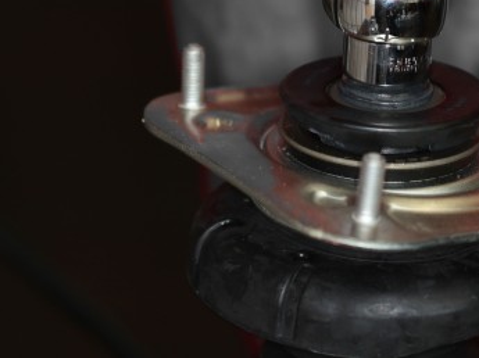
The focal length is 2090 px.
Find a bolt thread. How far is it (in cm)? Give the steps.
Position in the image: (370, 189)
Edge pixels: (364, 224), (375, 153)
Apparent size = √((375 - 364)² + (224 - 153)²) = 72 px
Actual size ≈ 2.4 cm
Distance = focal length × actual size / apparent size = 2090 × 2.4 / 72 = 69.7 cm
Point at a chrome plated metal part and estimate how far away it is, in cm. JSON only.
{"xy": [407, 217], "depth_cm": 70.3}
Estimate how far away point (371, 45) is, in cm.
72.7
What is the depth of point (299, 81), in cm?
75.1
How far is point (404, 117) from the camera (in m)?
0.724
